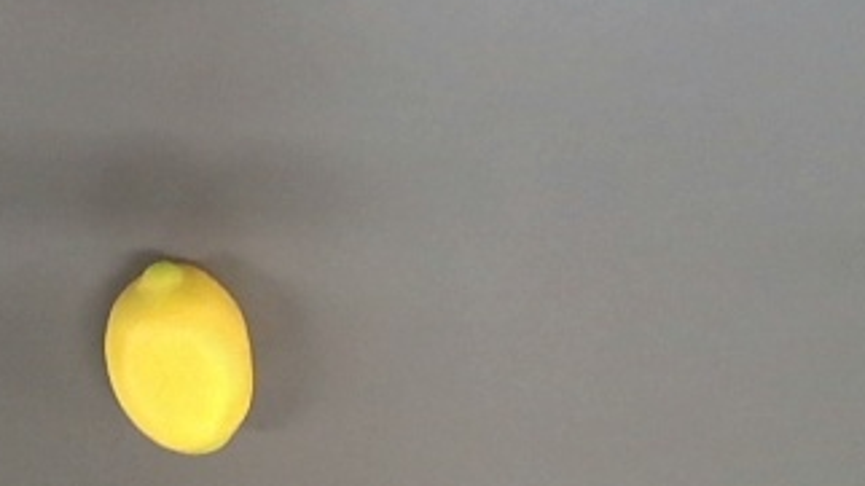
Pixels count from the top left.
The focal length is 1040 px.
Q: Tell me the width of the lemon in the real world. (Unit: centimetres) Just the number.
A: 6.6
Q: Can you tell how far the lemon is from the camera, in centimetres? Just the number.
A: 44.4
